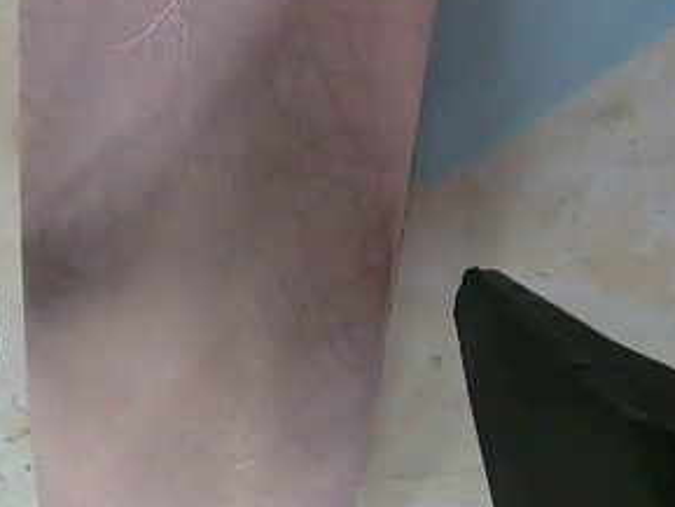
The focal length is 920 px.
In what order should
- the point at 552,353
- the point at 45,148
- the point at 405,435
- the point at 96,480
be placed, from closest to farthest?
1. the point at 552,353
2. the point at 45,148
3. the point at 96,480
4. the point at 405,435

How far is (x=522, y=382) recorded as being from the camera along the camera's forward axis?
4.75 inches

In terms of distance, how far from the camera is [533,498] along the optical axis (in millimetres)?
117

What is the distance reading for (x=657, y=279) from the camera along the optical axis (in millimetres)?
183

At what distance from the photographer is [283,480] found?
16.0 cm

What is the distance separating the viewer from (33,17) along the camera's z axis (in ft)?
0.41

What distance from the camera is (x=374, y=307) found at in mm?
145

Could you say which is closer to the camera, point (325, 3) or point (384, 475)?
point (325, 3)

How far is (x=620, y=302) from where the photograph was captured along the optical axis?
0.18 m

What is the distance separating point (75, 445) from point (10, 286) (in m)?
0.04

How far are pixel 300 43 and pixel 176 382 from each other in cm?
6.0

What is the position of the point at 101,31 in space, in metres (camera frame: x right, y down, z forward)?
(-0.033, -0.031, 0.123)

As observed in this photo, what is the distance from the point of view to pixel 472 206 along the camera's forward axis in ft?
0.57

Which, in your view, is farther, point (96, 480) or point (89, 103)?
point (96, 480)

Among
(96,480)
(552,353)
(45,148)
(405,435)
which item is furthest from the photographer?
(405,435)

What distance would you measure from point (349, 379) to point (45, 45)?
0.232 feet

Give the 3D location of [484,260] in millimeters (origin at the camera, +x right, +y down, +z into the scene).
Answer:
(28, 1, 180)

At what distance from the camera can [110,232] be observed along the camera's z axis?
0.14m

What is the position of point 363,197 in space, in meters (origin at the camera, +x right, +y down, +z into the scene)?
(0.004, -0.008, 0.134)

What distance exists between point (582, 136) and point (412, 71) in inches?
2.04

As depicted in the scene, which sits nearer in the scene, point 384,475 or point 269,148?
point 269,148
